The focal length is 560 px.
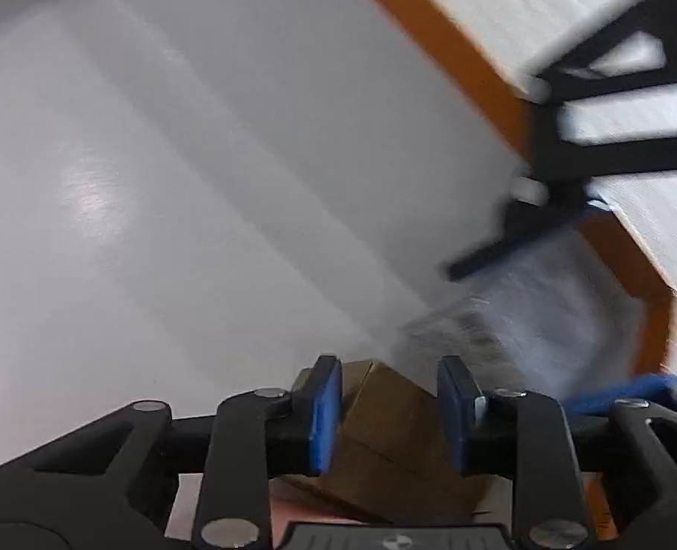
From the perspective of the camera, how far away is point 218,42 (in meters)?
0.202

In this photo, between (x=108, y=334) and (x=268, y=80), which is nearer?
(x=108, y=334)

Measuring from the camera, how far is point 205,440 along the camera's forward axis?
0.309ft

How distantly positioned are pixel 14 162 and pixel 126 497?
0.152m

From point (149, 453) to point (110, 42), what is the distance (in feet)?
0.596

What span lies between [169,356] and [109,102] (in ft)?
0.323

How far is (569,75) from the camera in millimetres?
141

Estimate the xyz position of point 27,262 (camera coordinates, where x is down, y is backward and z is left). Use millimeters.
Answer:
(-3, -167, 104)

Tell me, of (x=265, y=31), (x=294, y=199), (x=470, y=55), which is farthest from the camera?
(x=294, y=199)

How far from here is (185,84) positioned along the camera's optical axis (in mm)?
211

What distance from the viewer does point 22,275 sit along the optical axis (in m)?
0.165

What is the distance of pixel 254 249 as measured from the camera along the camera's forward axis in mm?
203

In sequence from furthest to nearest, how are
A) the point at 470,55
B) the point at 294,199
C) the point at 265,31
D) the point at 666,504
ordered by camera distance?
the point at 294,199 > the point at 265,31 > the point at 470,55 > the point at 666,504

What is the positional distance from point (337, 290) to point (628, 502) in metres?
0.147

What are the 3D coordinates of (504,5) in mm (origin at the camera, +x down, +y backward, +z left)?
(-173, -318, -104)

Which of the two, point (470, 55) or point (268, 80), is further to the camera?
point (268, 80)

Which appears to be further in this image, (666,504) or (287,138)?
(287,138)

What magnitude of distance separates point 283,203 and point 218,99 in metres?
0.052

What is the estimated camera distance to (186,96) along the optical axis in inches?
8.25

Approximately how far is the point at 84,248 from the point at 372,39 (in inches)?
4.65

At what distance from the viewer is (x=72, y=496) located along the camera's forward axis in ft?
0.218

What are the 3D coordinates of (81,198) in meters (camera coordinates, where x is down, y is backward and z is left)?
(-0.025, -0.181, 0.091)

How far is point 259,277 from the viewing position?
0.201m
